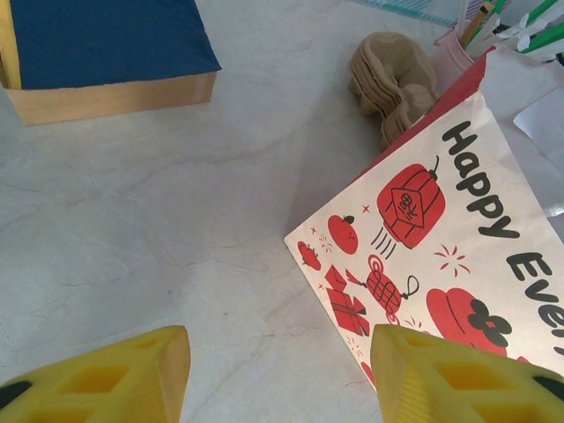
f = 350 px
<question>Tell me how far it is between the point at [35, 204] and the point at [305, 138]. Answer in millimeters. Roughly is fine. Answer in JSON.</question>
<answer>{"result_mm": 320}</answer>
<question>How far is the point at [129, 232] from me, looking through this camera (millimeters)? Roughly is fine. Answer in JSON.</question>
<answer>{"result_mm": 354}</answer>
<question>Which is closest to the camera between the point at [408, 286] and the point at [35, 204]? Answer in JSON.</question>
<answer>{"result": "point at [408, 286]"}</answer>
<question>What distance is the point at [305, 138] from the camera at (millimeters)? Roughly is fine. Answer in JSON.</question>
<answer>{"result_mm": 472}</answer>
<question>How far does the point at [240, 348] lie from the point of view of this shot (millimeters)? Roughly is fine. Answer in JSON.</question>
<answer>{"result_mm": 347}</answer>
